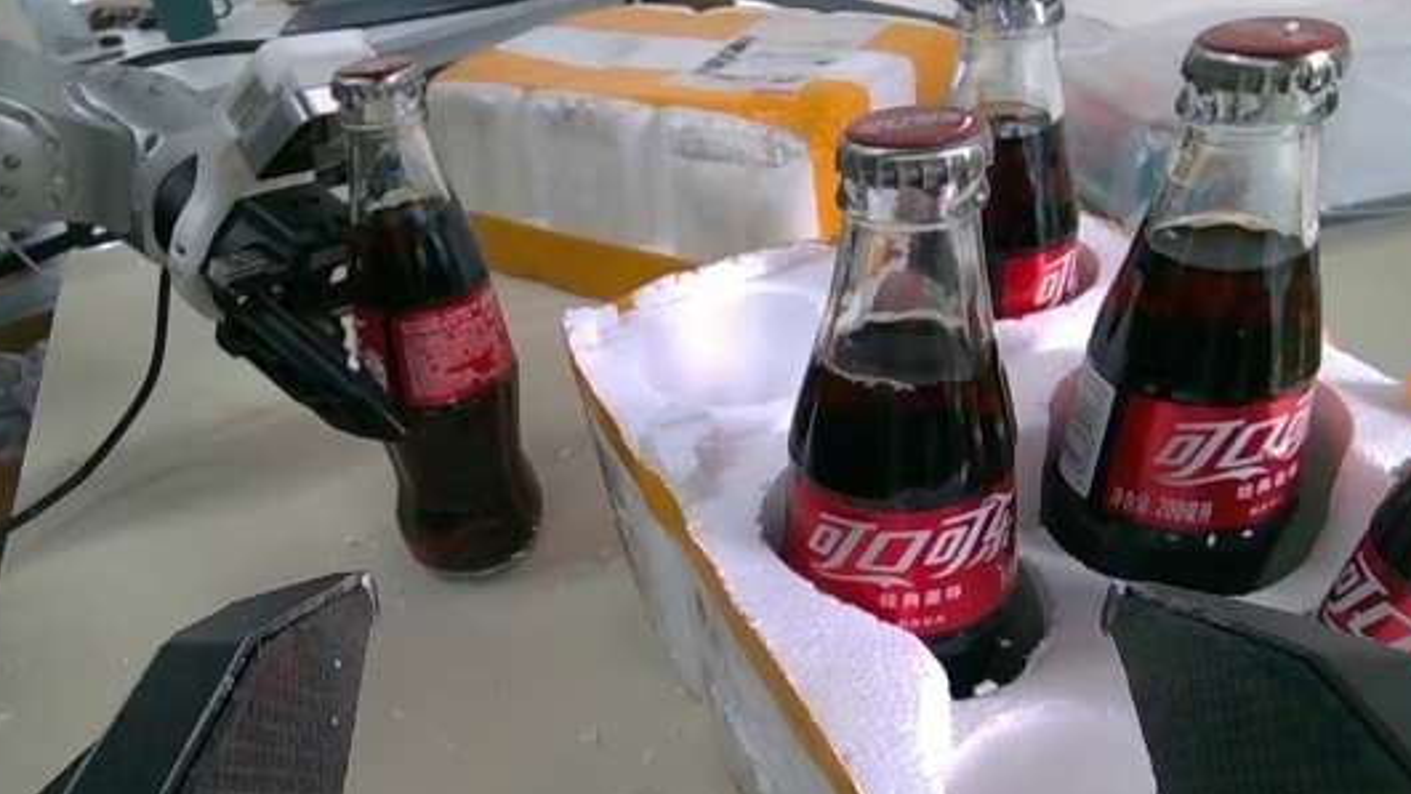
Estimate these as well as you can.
Side to side, the width of the cola bottle at pixel <427, 313> is about 1.8 in.
Based on the photo, the length of the cola bottle at pixel <427, 313> is estimated at 6.7 in.
The distance between the lens and the cola bottle at pixel <427, 313> is 13.1 in.
